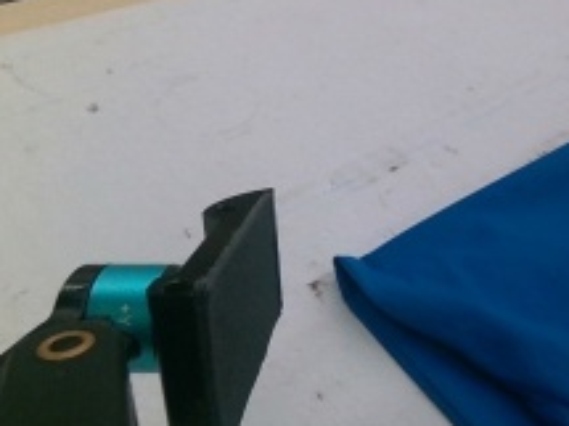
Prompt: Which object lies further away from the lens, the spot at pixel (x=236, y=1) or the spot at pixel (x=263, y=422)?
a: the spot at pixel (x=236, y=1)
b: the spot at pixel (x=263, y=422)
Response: a

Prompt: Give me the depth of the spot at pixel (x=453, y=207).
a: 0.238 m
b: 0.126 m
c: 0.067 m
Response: a

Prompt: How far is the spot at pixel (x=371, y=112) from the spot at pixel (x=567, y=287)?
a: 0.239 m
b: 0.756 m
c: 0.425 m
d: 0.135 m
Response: d

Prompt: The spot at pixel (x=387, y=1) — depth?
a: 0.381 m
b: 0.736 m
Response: a

